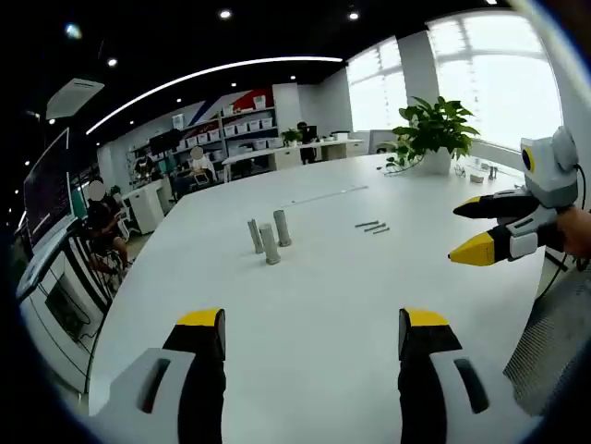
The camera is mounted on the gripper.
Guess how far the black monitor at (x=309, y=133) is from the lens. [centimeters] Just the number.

354.8

